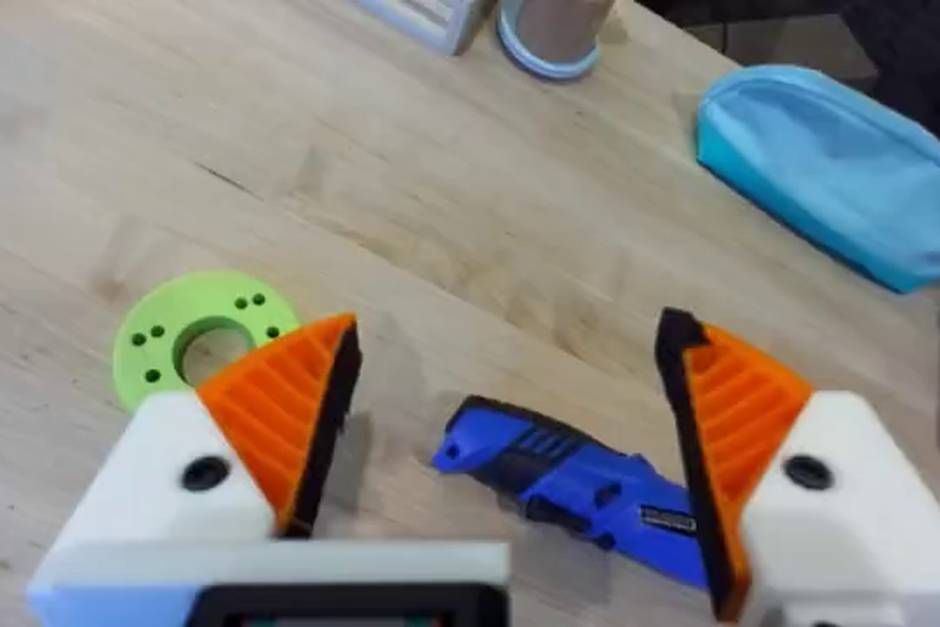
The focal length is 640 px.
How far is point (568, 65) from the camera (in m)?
0.456
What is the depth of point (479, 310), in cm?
38.3
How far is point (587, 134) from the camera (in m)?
0.458
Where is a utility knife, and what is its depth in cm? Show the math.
Pixel: (585, 488)
Opposite edges: (568, 529), (603, 444)
Apparent size = sqrt((603 - 568)**2 + (529 - 444)**2) = 92 px
True size ~ 4.7 cm
Depth = focal length * true size / apparent size = 640 * 4.7 / 92 = 32.7 cm
